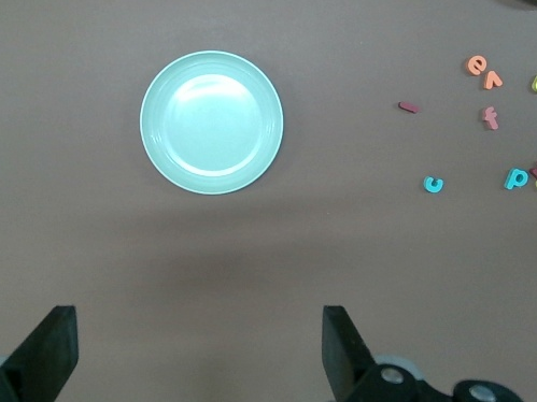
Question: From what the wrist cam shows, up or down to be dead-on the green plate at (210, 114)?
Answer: The gripper should go up.

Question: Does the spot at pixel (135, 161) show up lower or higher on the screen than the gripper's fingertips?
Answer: The spot at pixel (135, 161) is higher in the photo.

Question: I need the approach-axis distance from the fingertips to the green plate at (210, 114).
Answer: 43.7 centimetres in the pointing direction.

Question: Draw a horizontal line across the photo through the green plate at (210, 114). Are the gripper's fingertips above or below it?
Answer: In the photo, the gripper's fingertips are below the green plate at (210, 114).

